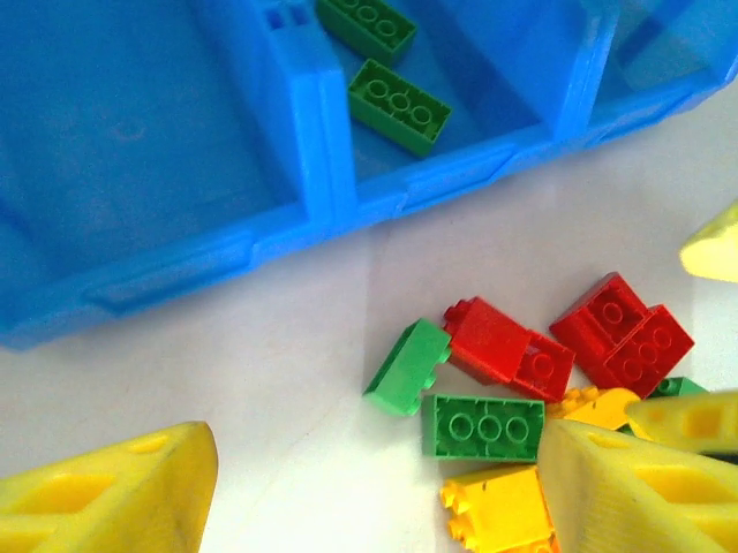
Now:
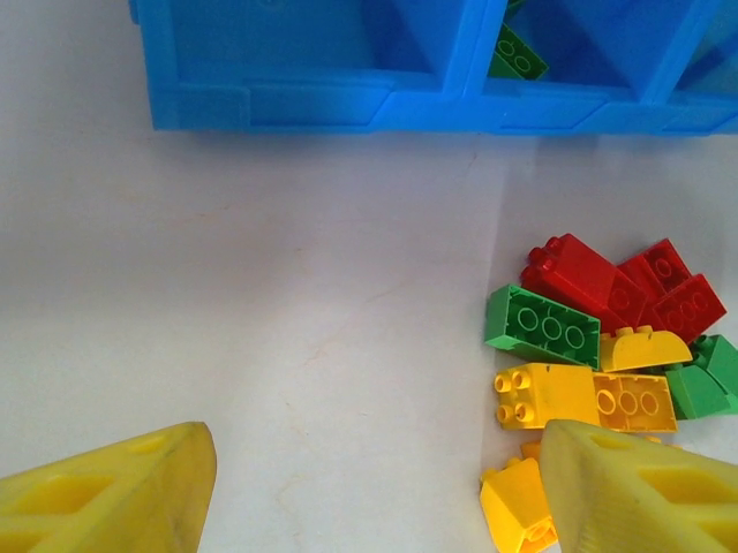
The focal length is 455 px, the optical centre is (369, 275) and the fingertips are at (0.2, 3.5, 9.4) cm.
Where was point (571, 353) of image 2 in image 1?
[515, 449]
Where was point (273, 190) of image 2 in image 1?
[171, 354]
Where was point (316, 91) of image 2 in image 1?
[170, 270]
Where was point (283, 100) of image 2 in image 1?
[139, 288]
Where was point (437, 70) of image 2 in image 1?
[300, 199]
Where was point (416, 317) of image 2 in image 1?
[346, 450]
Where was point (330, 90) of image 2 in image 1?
[185, 263]
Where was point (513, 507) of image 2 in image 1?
out of view
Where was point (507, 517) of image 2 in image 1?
out of view
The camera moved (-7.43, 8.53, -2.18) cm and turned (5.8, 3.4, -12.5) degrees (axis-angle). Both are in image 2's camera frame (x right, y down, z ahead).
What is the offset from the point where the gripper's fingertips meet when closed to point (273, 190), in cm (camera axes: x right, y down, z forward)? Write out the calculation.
Same point in image 1: (171, 354)
Lens distortion: small
Corrected for the turn = (171, 354) rotated by (-5.8, -3.4, 12.5) degrees = (116, 355)
Disparity in y = 355 - 190 = 165 px
Pixels from centre = 355 - 275 = 80 px
Depth = (focal length × move down - pixels from centre × move ahead) / disparity = (455 × 8.53 - 80 × (-2.18)) / 165 = (3881.15 - (-174.4)) / 165 = 4055.55 / 165 = 24.6 cm
Right of the camera = (x - centre x) × depth / focal length = (273 - 369) × 24.6 / 455 = -5.2 cm
Down from the camera = (y - centre y) × depth / focal length = (190 - 275) × 24.6 / 455 = -4.6 cm
Offset = (right, down, depth) - fingertips = (-5.2, -4.6, 24.6) - (0.2, 3.5, 9.4) = (-5.4, -8.1, 15.2) cm
If I closed now, would that point be between the fingertips? no
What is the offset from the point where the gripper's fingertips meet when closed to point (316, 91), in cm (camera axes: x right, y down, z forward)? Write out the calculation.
Same point in image 1: (170, 270)
Lens distortion: small
Corrected for the turn = (170, 270) rotated by (-5.8, -3.4, 12.5) degrees = (138, 269)
Disparity in x = 138 - 316 = -178 px
Pixels from centre = 138 - 369 = -231 px
Depth = (focal length × move right - pixels from centre × move ahead) / disparity = (455 × (-7.43) - (-231) × (-2.18)) / (-178) = (-3380.65 - 503.58) / (-178) = -3884.23 / (-178) = 21.8 cm
Right of the camera = (x - centre x) × depth / focal length = (316 - 369) × 21.8 / 455 = -2.5 cm
Down from the camera = (y - centre y) × depth / focal length = (91 - 275) × 21.8 / 455 = -8.8 cm
Offset = (right, down, depth) - fingertips = (-2.5, -8.8, 21.8) - (0.2, 3.5, 9.4) = (-2.7, -12.3, 12.4) cm
If I closed now, would that point be between the fingertips? no
